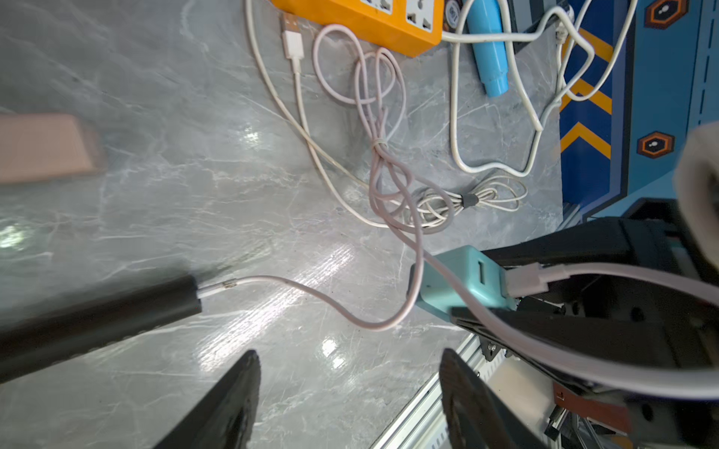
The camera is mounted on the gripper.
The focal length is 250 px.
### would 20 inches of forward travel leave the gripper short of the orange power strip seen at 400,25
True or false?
false

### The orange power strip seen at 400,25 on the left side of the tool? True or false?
false

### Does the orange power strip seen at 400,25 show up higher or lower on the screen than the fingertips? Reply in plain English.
In the photo, the orange power strip seen at 400,25 appears higher than the fingertips.

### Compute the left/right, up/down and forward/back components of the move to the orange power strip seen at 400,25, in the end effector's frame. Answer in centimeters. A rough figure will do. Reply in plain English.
The fingertips will meet the orange power strip seen at 400,25 after a gripper-frame move of 4 centimeters right, 13 centimeters up and 21 centimeters forward.

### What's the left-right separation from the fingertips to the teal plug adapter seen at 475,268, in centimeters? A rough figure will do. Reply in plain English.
With respect to the gripper tips, the lateral displacement of the teal plug adapter seen at 475,268 is 7 centimeters right.

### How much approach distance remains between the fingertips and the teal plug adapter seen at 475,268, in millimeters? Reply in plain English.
The along-axis distance from the fingertips to the teal plug adapter seen at 475,268 works out to 45 millimeters.

